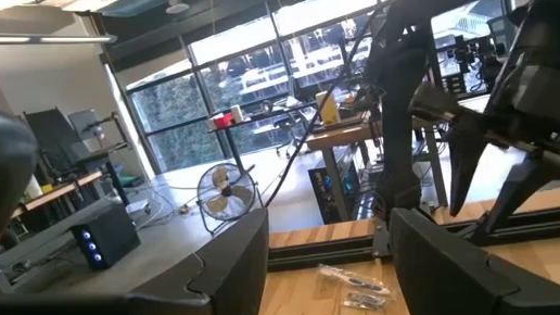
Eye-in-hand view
Calculate the distance from the surface at x=21, y=89 to the surface at x=170, y=26.
Answer:
6.5 feet
Can you tell how far the surface at x=310, y=172 is from the camera?
Answer:
9.4 feet
Under 4 feet from the camera, the surface at x=358, y=198?
Answer:
nope
Which is farther out, the surface at x=10, y=298 or the surface at x=21, y=89?
Answer:
the surface at x=21, y=89
